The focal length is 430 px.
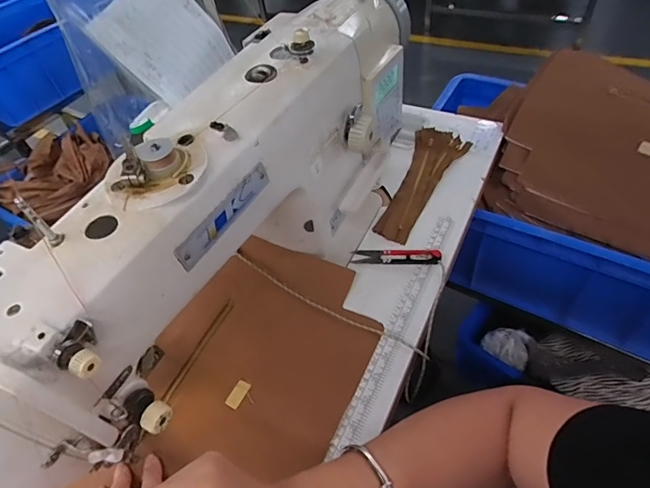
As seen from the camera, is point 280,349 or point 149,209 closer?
point 149,209

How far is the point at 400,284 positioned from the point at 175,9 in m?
0.51

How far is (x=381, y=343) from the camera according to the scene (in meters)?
0.45

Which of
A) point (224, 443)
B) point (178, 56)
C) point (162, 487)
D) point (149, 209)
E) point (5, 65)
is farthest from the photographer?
point (5, 65)

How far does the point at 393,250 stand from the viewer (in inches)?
20.36

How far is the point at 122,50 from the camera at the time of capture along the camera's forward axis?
0.60 metres

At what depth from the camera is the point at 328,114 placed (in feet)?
1.41

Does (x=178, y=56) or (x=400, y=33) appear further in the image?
(x=178, y=56)

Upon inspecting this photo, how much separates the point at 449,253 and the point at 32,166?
123.6cm

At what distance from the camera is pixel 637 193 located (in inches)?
25.04

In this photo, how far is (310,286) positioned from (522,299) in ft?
1.34

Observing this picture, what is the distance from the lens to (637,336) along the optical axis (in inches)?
24.85

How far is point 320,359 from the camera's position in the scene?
44.5cm

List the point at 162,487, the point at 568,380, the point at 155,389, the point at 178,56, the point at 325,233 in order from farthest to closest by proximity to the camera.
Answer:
1. the point at 568,380
2. the point at 178,56
3. the point at 325,233
4. the point at 155,389
5. the point at 162,487

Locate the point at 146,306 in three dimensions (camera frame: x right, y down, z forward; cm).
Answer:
(-12.3, 4.3, 29.7)

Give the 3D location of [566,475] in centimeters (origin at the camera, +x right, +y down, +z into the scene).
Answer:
(18.3, 17.6, 32.6)

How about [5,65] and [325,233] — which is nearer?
[325,233]

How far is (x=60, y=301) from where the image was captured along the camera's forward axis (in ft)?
0.84

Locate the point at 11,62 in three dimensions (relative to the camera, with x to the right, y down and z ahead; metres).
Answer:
(-0.837, -0.486, 1.145)

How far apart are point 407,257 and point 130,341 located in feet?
1.05

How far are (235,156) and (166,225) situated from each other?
0.08 m

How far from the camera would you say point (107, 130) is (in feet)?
1.86

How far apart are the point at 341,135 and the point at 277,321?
214mm
